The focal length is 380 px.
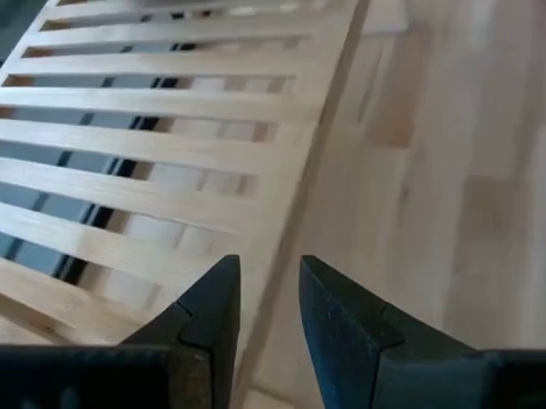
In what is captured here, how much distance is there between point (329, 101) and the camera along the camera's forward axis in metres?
0.167

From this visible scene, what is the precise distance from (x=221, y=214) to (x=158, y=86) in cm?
9.7

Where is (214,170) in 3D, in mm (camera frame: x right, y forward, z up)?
(-26, 162, 15)

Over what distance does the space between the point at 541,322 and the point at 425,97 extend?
0.200 meters

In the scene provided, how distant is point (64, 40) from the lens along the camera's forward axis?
0.825ft

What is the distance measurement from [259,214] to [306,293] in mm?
54

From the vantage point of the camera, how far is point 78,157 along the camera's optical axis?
19.1 centimetres

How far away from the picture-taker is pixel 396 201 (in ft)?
1.030

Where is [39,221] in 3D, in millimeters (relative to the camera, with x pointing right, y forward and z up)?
(-113, 173, -8)

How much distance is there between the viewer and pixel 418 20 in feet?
1.293

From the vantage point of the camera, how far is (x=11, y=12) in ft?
8.336

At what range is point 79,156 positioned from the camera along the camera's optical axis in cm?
19.2

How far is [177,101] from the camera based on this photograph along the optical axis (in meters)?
0.186

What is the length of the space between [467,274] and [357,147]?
5.40 inches

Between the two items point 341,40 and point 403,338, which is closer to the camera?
point 403,338

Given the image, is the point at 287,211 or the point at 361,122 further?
the point at 361,122

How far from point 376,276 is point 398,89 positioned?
18.2cm

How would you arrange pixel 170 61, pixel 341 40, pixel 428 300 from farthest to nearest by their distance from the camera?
pixel 428 300 > pixel 170 61 > pixel 341 40

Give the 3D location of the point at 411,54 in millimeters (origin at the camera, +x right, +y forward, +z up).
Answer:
(133, 377, 145)

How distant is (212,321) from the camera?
66 millimetres

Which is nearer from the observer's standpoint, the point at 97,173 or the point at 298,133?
the point at 298,133

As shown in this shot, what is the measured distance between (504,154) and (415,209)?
7.9 centimetres

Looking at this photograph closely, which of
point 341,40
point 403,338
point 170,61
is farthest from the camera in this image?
point 170,61
